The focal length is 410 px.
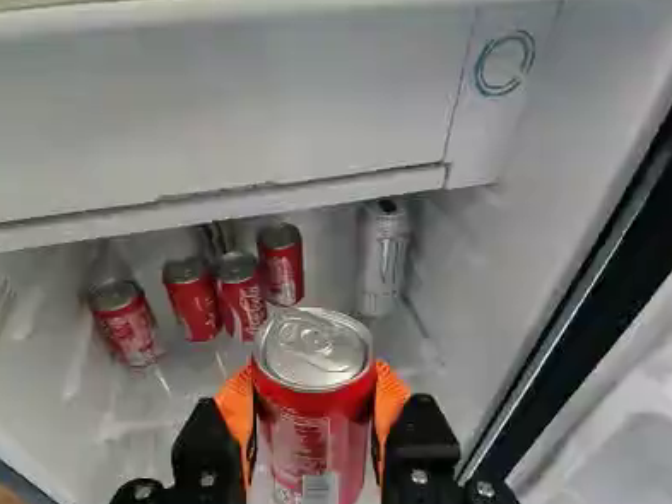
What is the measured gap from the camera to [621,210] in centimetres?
25.9

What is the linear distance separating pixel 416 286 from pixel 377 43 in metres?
0.324

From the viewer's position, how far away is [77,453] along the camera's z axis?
13.43 inches

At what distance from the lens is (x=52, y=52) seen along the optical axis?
199 millimetres

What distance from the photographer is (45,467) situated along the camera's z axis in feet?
0.955

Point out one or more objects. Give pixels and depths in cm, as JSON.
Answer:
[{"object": "red can", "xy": [315, 429], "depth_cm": 16.4}]

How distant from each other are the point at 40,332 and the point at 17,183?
0.151 meters

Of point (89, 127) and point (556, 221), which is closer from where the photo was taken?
point (89, 127)

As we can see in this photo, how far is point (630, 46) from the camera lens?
0.735 feet

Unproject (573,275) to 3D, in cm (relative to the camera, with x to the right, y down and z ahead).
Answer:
(16.3, 1.8, 29.2)

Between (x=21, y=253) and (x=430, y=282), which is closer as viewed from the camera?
(x=21, y=253)

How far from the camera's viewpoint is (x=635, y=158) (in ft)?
0.788

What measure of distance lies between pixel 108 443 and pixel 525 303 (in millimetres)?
430

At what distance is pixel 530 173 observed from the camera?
1.006 feet

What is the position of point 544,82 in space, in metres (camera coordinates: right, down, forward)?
(0.131, -0.104, 0.284)

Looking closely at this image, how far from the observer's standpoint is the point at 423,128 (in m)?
0.299

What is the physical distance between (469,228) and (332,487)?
0.274m

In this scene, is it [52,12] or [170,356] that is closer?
[52,12]
